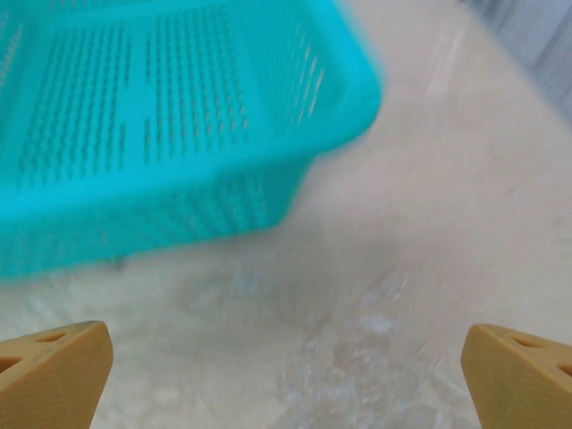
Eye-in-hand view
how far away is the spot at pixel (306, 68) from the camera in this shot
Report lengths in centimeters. Approximately 17.1 cm.
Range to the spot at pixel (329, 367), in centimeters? Approximately 17.2 cm.
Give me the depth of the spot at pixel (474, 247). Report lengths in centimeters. Approximately 20.2 cm.
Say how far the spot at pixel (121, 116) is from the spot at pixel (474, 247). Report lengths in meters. Approximately 0.263 m.
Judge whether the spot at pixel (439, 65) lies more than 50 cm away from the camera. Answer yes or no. No.
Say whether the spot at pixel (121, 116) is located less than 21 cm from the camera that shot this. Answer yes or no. No.
